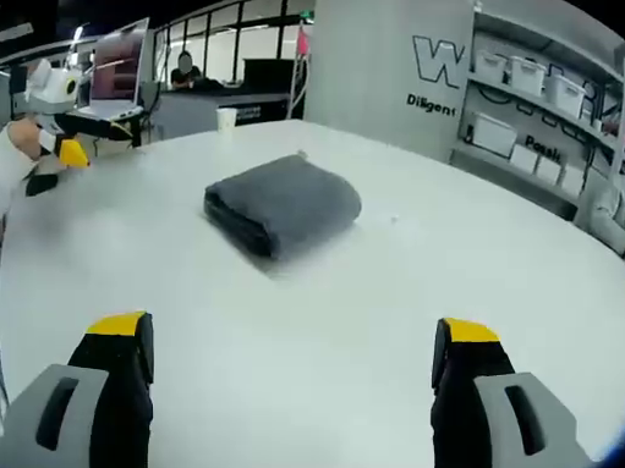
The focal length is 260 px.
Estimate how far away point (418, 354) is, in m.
0.200
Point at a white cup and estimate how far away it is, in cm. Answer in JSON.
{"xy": [226, 114], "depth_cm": 82.3}
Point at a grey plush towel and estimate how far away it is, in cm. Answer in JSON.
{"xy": [286, 203], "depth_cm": 32.1}
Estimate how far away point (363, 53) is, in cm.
228.9
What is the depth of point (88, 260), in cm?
26.5
